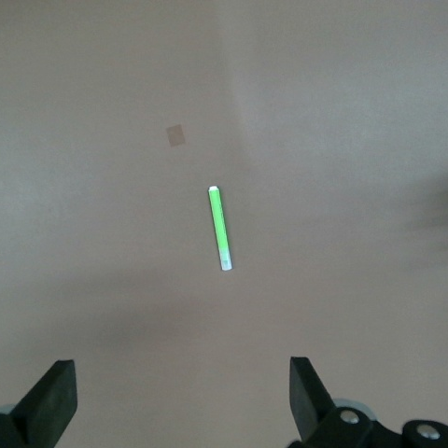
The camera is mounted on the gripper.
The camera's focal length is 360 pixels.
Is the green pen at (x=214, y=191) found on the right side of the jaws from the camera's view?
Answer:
Yep.
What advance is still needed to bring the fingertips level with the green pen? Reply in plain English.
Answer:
Roughly 40.4 cm ahead of the tips.
